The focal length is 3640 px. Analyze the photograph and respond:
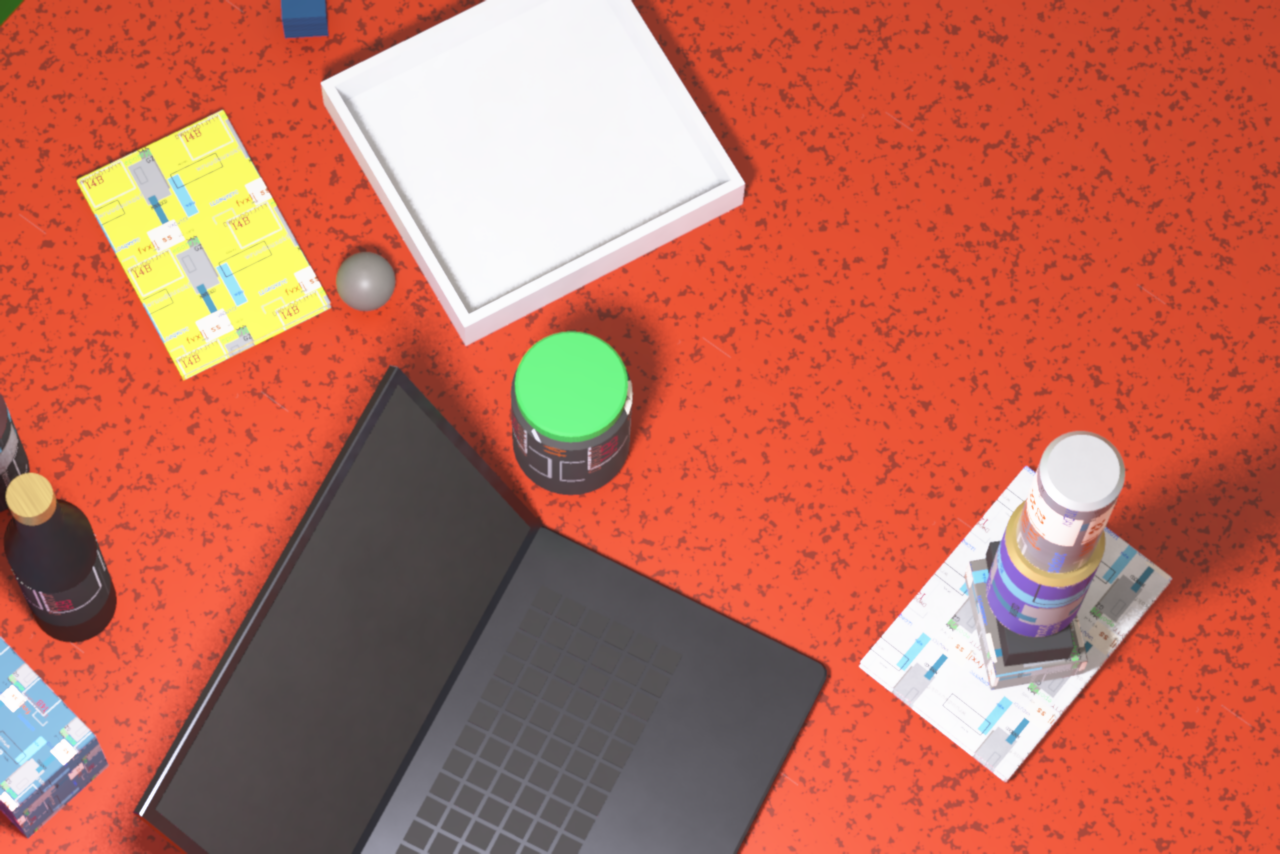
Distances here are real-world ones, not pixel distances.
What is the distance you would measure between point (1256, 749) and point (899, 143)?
520 millimetres

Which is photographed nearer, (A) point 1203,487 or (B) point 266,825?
(B) point 266,825

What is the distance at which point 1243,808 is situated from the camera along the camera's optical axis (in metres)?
2.53

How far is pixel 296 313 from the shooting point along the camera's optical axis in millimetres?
2634

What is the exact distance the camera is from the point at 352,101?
2700 millimetres

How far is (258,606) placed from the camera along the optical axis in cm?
236.5

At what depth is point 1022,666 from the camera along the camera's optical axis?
2.52 m

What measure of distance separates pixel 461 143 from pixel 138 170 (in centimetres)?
23.8

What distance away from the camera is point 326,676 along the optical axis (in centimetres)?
242.9

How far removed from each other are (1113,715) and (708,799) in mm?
292

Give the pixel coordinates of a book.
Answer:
(203, 244)

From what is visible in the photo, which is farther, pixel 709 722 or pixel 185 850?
pixel 709 722

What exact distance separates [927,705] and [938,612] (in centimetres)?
6.9

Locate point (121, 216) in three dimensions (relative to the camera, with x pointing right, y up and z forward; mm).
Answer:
(-378, 154, 2657)

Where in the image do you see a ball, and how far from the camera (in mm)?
[365,281], 2609 mm

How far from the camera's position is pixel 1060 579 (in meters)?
2.38

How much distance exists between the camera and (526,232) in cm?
266.7

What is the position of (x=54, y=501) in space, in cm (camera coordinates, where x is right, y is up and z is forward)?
(-37.9, -4.8, 235.7)

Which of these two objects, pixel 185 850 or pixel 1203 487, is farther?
pixel 1203 487
